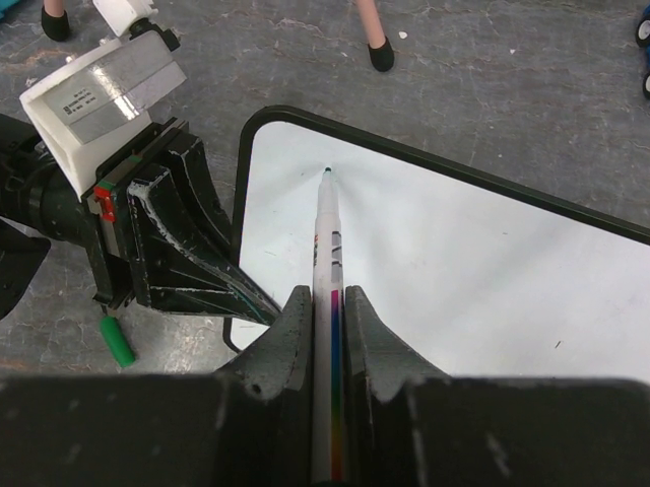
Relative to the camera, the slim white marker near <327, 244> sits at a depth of 147 millimeters.
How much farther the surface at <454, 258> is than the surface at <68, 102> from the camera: 44 millimeters.
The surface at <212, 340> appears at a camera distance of 358 millimeters.
